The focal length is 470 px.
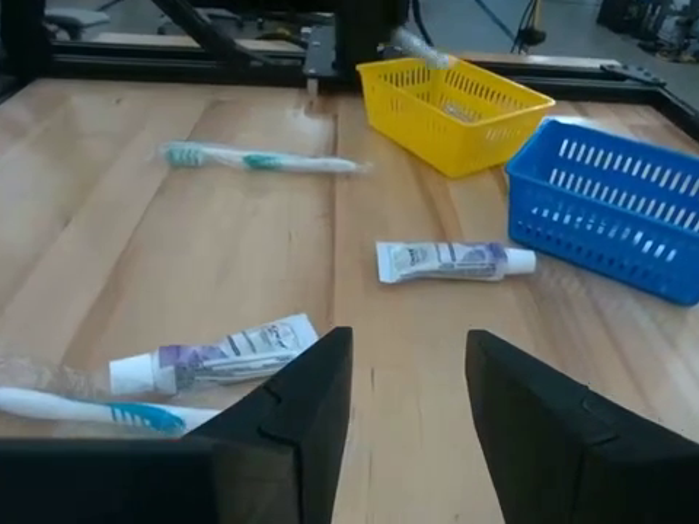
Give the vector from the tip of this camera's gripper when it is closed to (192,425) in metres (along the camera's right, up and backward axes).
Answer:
(-0.086, -0.054, -0.106)

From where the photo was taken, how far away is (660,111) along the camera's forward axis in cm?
53.7

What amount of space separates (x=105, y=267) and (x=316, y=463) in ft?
0.899

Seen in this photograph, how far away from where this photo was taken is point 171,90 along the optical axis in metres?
0.520

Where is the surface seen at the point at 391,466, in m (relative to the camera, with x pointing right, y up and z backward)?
(0.018, -0.090, -0.206)

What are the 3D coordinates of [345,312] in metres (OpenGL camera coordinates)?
(-0.002, -0.029, -0.276)

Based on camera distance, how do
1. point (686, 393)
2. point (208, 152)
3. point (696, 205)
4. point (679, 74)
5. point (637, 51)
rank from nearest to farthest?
point (686, 393), point (696, 205), point (208, 152), point (679, 74), point (637, 51)

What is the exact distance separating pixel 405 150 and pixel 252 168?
138 millimetres

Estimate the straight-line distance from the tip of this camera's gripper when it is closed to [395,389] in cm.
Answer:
13.6

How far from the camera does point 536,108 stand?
1.253 feet

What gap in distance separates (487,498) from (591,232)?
179 millimetres

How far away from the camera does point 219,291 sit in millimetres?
286

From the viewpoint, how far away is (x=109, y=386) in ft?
0.748

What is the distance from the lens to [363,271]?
0.996ft

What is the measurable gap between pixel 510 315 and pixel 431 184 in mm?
149

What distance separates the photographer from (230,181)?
38.1cm

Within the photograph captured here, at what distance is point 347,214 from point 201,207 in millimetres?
107

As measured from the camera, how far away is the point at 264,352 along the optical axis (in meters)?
0.237

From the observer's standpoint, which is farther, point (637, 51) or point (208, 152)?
point (637, 51)

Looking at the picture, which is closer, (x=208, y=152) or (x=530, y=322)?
(x=530, y=322)

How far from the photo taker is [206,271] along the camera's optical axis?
299 millimetres

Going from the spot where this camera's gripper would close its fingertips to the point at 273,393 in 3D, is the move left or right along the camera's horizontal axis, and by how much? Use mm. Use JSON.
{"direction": "left", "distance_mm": 28}

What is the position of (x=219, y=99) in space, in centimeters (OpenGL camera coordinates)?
(-13.7, 17.2, -50.8)

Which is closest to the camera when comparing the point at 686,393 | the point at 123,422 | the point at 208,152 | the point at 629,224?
the point at 123,422

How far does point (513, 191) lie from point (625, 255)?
0.080m

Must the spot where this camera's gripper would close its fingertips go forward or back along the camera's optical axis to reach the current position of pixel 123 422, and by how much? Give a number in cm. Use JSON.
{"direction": "forward", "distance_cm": 10.5}

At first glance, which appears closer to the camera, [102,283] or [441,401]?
[441,401]
